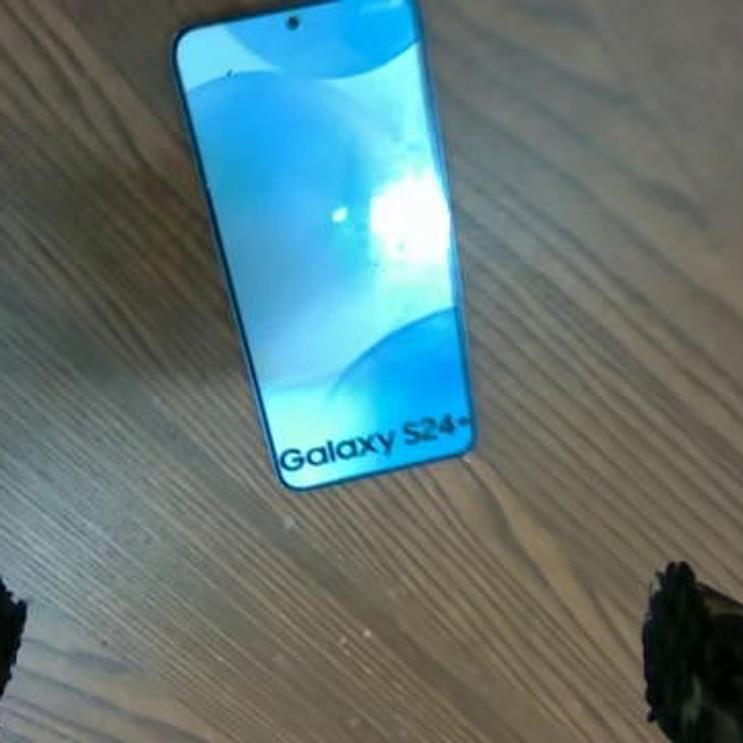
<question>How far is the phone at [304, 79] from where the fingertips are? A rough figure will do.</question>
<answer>The fingertips are 6 in from the phone at [304, 79].</answer>
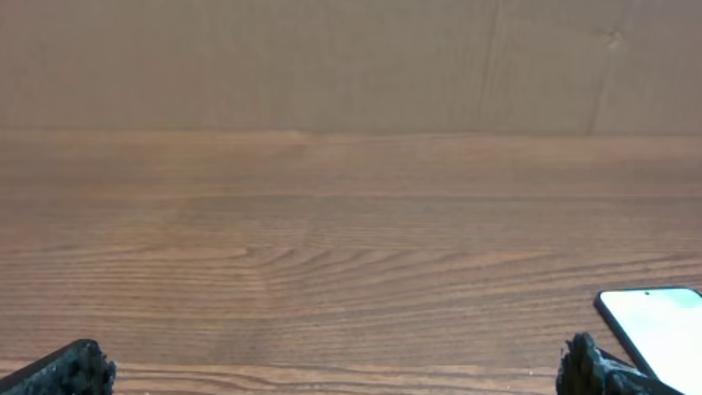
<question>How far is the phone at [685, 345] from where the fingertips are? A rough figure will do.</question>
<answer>The fingertips are 12 in from the phone at [685, 345].</answer>
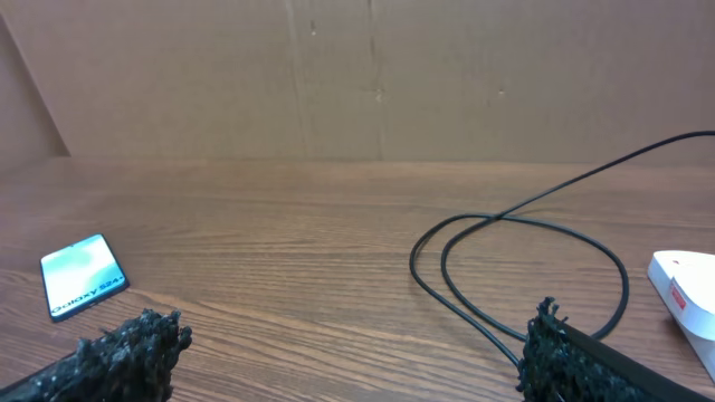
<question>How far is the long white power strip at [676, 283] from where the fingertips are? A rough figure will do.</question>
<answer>The fingertips are 12 in from the long white power strip at [676, 283].</answer>
